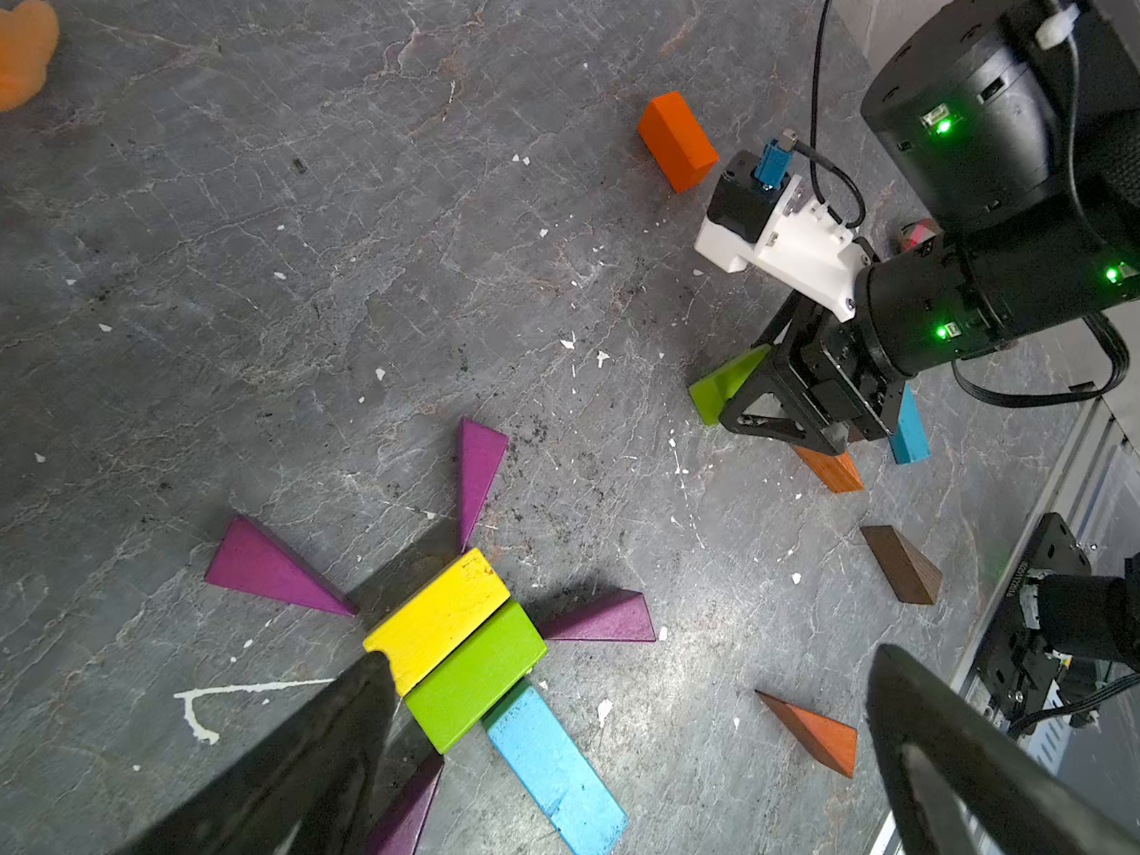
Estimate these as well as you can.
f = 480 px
Quick one: depth of the green brick seen at 474,672?
Approximately 8.7 in
Tell me how wide the green brick seen at 474,672 is.
Approximately 1.2 in
What's the depth to the orange brick seen at 675,140?
Approximately 14.0 in
